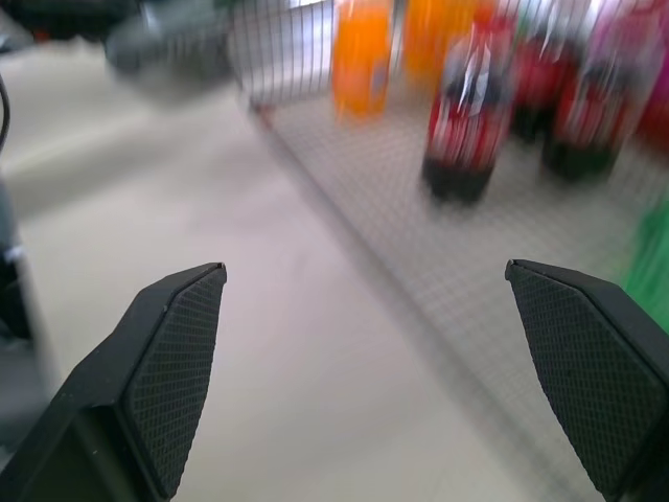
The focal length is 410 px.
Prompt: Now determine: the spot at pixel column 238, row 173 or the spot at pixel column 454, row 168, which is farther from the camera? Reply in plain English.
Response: Of the spot at pixel column 238, row 173 and the spot at pixel column 454, row 168, the more distant from the viewpoint is the spot at pixel column 238, row 173.

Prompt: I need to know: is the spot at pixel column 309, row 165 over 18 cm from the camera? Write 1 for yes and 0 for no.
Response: 1

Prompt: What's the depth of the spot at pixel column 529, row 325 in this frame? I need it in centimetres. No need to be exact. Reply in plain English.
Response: The camera sees the spot at pixel column 529, row 325 at a depth of 9 cm.

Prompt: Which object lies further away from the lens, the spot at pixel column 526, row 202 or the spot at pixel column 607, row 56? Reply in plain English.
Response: Of the spot at pixel column 526, row 202 and the spot at pixel column 607, row 56, the one farther from the camera is the spot at pixel column 526, row 202.

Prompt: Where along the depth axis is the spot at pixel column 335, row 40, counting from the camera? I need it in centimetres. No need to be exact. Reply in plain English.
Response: The depth of the spot at pixel column 335, row 40 is 41 cm.

